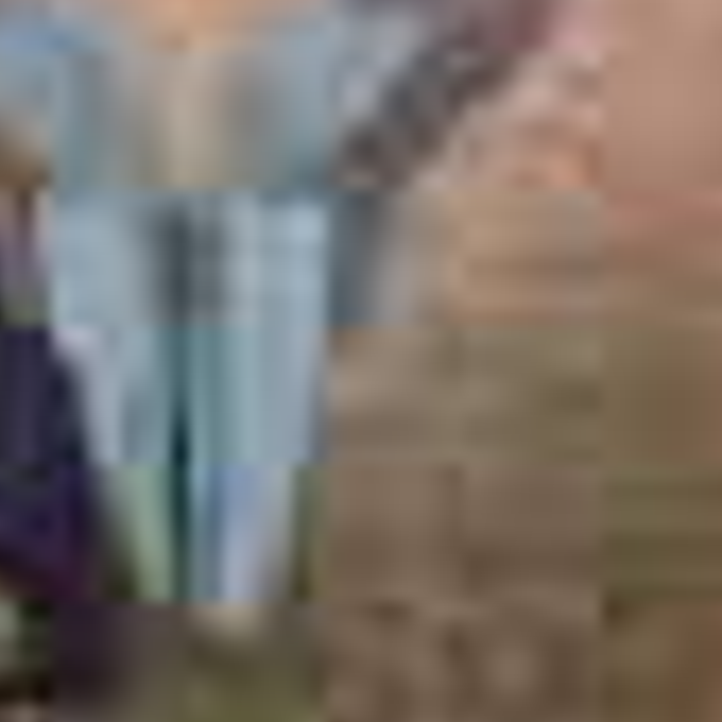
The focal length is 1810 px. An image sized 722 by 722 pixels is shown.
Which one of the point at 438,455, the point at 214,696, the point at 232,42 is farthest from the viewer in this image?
the point at 232,42

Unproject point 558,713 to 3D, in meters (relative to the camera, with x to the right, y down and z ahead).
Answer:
(0.021, 0.038, 0.193)

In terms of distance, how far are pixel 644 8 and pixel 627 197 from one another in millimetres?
35

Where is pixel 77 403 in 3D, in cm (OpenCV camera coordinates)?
(-2.6, 0.4, 16.3)

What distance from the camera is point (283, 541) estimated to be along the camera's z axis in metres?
0.203

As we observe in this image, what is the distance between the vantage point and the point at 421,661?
196 mm

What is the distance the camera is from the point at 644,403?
0.717ft

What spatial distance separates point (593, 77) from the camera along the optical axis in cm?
25.0

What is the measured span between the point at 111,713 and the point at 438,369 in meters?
0.060

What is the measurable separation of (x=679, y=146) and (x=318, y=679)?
0.303 feet

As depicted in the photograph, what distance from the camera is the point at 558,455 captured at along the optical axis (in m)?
0.213

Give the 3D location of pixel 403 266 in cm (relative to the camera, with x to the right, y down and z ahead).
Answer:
(0.5, -1.2, 22.8)

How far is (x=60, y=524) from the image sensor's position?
0.158 meters

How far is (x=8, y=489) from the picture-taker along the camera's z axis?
15.8cm

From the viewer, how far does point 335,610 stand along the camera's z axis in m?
0.199

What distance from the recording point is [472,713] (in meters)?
0.192

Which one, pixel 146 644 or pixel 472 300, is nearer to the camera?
pixel 146 644

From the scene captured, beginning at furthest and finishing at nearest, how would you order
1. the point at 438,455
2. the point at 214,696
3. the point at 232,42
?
1. the point at 232,42
2. the point at 438,455
3. the point at 214,696

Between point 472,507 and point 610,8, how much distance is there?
0.085 meters

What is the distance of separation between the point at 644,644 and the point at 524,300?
4.9 cm

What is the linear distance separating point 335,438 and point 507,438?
0.020 meters

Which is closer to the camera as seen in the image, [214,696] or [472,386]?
[214,696]
